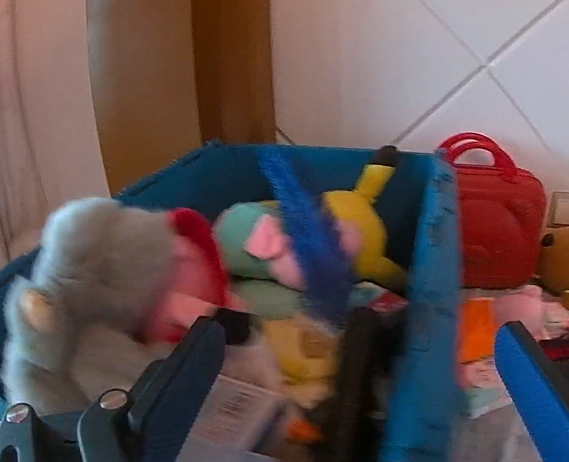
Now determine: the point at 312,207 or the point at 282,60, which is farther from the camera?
The point at 282,60
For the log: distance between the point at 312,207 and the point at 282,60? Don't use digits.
Four hundred forty-nine millimetres
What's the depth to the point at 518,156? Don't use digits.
Six hundred forty-eight millimetres
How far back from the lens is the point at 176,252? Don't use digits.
Two hundred thirty-two millimetres
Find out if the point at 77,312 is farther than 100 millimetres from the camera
Yes
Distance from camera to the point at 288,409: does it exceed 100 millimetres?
Yes
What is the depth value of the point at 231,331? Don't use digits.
Two hundred fifteen millimetres
